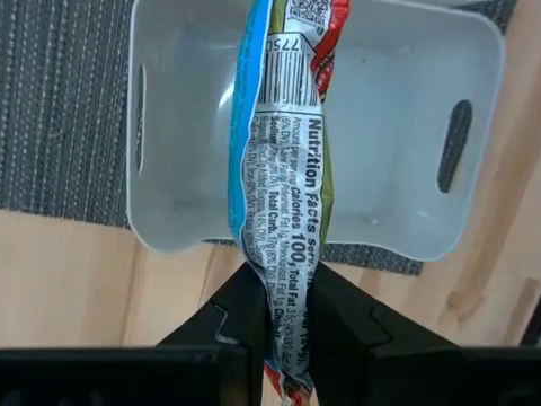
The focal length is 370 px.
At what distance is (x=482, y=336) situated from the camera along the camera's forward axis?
0.358m

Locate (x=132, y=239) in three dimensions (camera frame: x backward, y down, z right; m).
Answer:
(-0.265, 0.027, -0.103)

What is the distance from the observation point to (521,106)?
1.000 feet

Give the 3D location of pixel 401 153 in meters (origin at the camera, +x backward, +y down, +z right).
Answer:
(-0.271, -0.036, 0.095)

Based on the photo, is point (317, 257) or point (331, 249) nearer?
point (317, 257)

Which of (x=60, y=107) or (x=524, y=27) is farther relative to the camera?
(x=524, y=27)

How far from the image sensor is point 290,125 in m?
0.091

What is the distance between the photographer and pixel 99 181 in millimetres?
250

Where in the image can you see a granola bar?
[281, 169]

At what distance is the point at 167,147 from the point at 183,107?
29 mm

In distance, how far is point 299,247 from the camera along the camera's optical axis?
0.090 metres

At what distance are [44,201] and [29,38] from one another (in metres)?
0.106

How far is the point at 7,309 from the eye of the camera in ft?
0.846

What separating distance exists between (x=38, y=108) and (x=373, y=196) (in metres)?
0.246

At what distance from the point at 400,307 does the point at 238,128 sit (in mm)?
290

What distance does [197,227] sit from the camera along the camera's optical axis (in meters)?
0.215

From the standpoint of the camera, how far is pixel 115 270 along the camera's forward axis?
0.268 meters

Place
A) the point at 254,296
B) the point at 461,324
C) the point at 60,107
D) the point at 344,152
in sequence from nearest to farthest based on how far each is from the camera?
1. the point at 254,296
2. the point at 60,107
3. the point at 344,152
4. the point at 461,324
